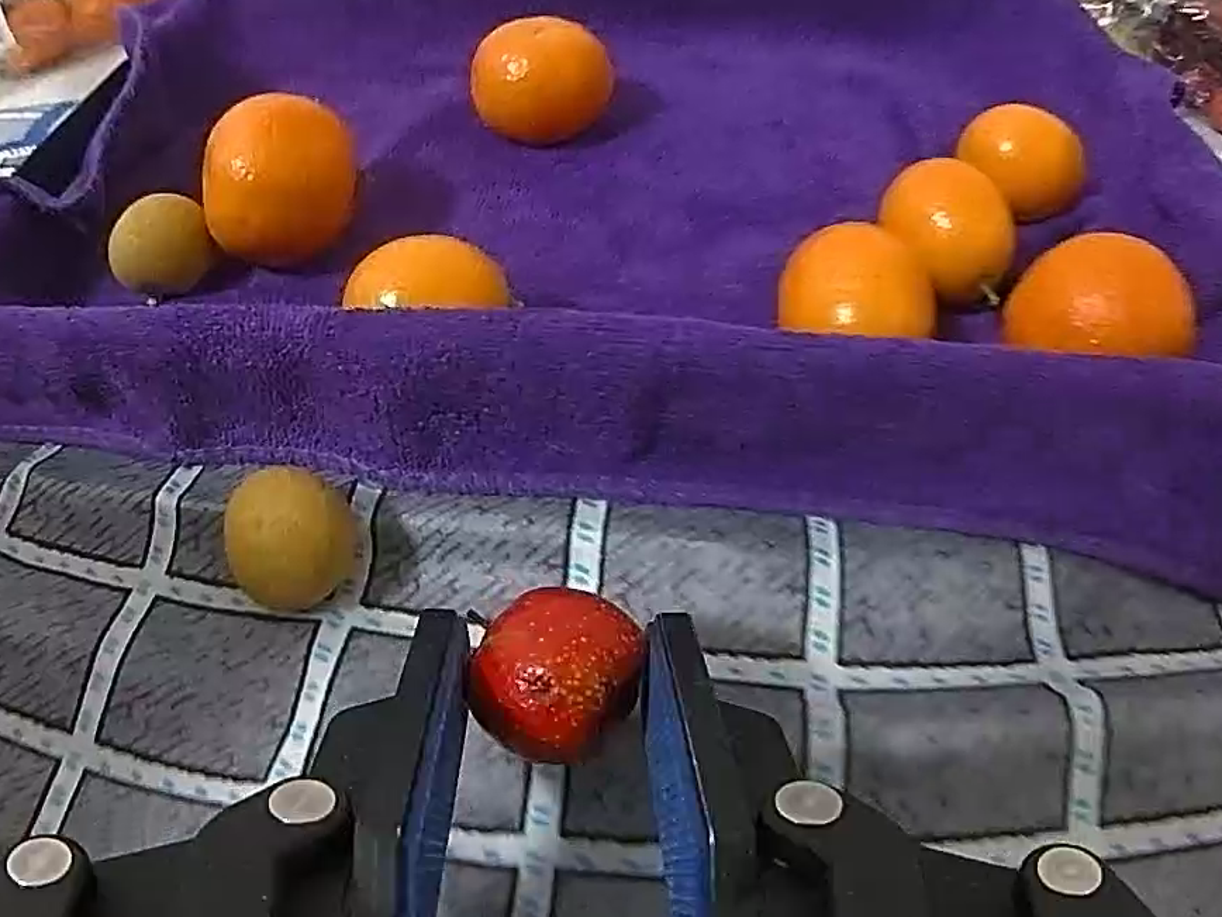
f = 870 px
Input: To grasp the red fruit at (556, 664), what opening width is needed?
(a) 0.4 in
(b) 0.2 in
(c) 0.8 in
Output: c
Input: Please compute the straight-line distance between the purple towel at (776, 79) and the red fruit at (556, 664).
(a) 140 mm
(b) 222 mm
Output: b
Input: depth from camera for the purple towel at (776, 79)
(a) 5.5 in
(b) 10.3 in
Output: b
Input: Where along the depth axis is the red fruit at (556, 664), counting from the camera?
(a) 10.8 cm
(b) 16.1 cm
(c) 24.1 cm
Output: a
